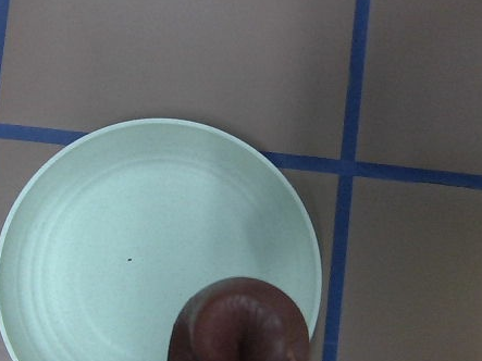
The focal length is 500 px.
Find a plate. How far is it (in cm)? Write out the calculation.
Position in the image: (120, 268)
Edges: (9, 354), (286, 180)
Size in the image = sqrt((286 - 9)^2 + (354 - 180)^2) = 327 px
Actual size: about 19.8 cm
Distance from the camera = focal length * actual size / size in the image = 500 * 19.8 / 327 = 30.3 cm
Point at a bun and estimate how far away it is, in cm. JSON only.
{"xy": [245, 328], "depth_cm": 15.8}
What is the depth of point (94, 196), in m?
0.326
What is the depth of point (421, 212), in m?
0.341
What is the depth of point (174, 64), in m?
0.336
